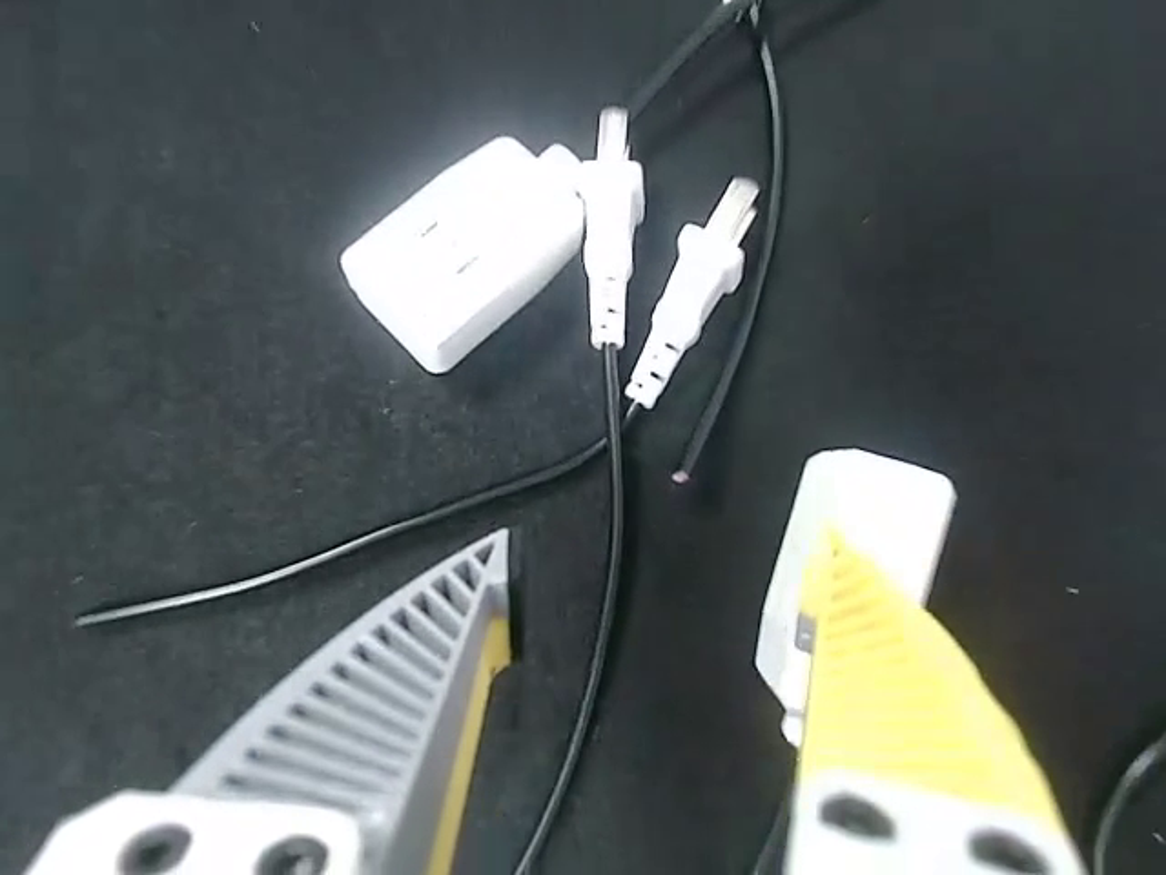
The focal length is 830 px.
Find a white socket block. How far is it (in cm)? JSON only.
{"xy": [463, 248], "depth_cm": 17.7}
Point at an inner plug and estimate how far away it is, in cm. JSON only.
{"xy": [609, 183], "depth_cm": 18.1}
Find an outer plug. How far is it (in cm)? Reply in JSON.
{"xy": [702, 283], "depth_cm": 17.8}
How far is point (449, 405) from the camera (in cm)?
18.7
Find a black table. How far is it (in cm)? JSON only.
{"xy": [221, 438], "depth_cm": 18.4}
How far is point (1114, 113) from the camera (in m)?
0.210
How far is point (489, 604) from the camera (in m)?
0.112
